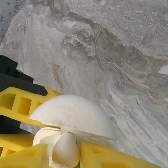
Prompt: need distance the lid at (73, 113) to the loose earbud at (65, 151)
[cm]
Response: They're about 1.8cm apart.

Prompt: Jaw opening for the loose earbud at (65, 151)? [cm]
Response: 1.2cm

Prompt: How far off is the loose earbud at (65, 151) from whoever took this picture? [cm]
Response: About 8.7cm from the camera.

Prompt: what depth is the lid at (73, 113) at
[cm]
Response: Somewhere near 9.2cm.

